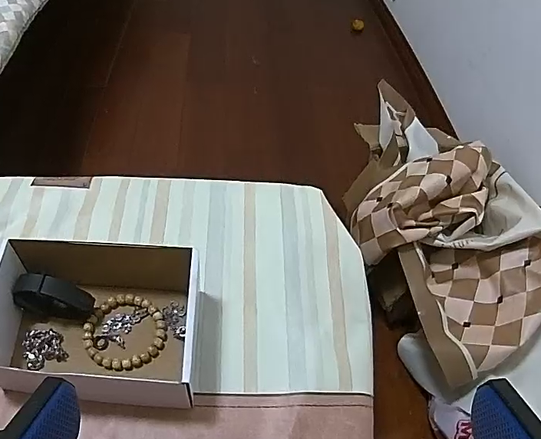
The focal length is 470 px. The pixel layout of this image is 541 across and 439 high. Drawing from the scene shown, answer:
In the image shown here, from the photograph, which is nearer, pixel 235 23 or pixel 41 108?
pixel 41 108

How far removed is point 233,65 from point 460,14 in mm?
703

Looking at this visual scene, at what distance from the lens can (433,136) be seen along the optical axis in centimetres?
100.3

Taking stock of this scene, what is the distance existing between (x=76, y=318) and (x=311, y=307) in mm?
218

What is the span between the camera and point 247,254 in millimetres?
467

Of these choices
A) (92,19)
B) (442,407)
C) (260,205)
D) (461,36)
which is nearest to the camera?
(260,205)

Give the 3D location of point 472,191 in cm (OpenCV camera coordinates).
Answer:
(35.2, -5.1, 77.6)

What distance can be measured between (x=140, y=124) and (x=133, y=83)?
0.663ft

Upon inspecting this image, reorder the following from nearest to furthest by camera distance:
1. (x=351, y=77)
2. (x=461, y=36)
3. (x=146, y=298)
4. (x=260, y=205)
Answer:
(x=146, y=298)
(x=260, y=205)
(x=461, y=36)
(x=351, y=77)

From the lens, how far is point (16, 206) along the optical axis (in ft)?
1.556

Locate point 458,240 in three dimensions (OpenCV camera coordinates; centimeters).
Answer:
(32.4, 3.4, 77.2)

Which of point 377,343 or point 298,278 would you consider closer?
point 298,278

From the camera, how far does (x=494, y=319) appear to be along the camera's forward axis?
705 millimetres

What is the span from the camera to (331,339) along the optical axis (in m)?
0.418

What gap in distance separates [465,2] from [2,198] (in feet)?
3.852

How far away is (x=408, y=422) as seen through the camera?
0.796 m

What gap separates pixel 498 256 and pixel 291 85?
86.3 centimetres

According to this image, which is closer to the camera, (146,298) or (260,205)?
(146,298)

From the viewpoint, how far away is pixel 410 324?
2.848 ft

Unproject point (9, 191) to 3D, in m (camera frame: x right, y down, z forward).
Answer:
(-0.301, -0.035, 0.488)

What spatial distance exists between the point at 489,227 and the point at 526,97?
1.054 ft

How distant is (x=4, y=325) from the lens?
0.360 meters

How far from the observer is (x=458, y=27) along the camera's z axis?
1156 millimetres
